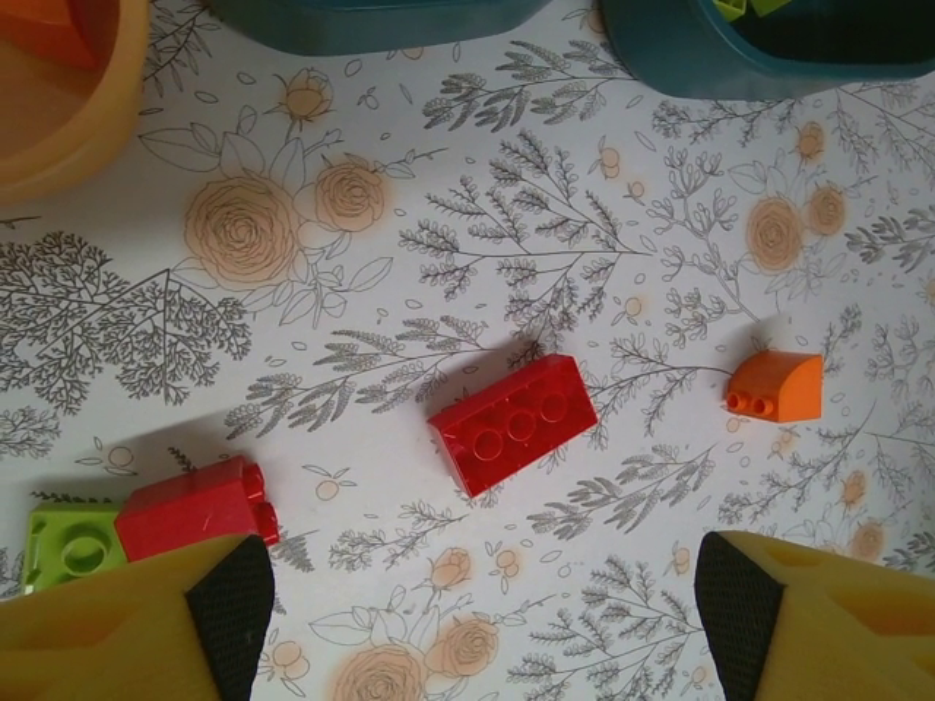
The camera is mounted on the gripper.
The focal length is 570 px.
> If a crop box centered on the red brick near (510, 425) were slid until it was centered on the orange brick near (776, 387), would it slide right or left?
right
> When the orange brick near (776, 387) is pulled away from the red brick near (510, 425), which side of the orange brick near (776, 387) goes last, left or right?
left
